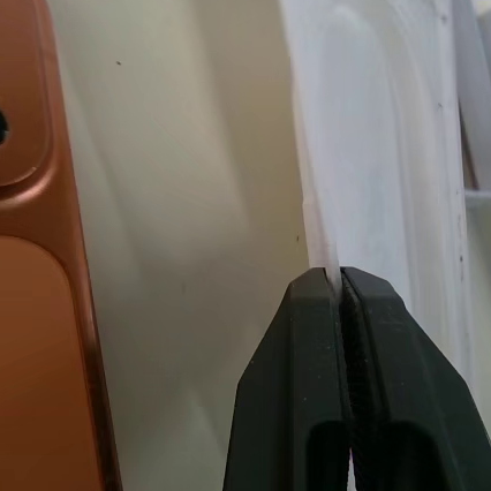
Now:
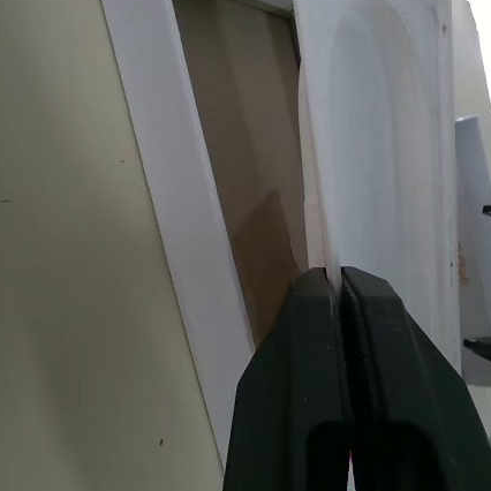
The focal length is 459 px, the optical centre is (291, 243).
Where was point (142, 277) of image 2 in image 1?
[262, 107]
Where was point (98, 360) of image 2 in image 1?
[240, 168]
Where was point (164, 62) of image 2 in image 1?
out of view
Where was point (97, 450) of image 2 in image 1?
[250, 239]
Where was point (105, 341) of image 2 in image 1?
[243, 154]
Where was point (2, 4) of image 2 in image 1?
out of view
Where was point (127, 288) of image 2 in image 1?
[252, 115]
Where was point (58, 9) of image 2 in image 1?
out of view
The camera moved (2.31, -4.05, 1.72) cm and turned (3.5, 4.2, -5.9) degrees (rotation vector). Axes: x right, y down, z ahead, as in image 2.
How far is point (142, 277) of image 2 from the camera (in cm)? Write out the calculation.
Match in image 1: (262, 107)
Lens distortion: small
Without the rotation = (262, 107) rotated by (-3.5, -4.2, 5.9) degrees = (241, 132)
Shift in y = 132 - 277 = -145 px
Pixels from centre = 132 - 243 = -111 px
Depth = (focal length · move down - pixels from centre · move ahead) / shift = (459 · (-4.05) - (-111) · 1.72) / (-145) = (-1858.95 - (-190.92)) / (-145) = -1668.03 / (-145) = 11.5 cm
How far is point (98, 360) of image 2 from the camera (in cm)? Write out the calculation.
Match in image 1: (240, 168)
Lens distortion: small
Without the rotation = (240, 168) rotated by (-3.5, -4.2, 5.9) degrees = (213, 189)
Shift in y = 189 - 360 = -171 px
Pixels from centre = 189 - 243 = -54 px
Depth = (focal length · move down - pixels from centre · move ahead) / shift = (459 · (-4.05) - (-54) · 1.72) / (-171) = (-1858.95 - (-92.88)) / (-171) = -1766.07 / (-171) = 10.3 cm
